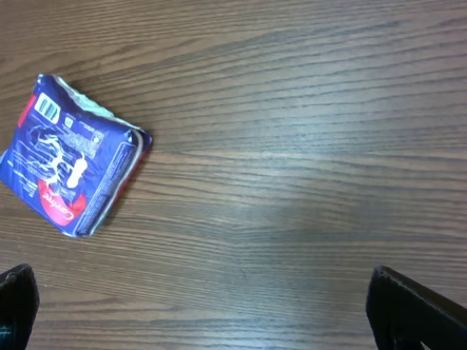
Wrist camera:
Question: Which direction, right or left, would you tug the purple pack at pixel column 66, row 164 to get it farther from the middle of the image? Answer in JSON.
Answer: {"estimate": "left"}

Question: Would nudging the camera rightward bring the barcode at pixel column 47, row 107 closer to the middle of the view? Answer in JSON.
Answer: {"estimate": "no"}

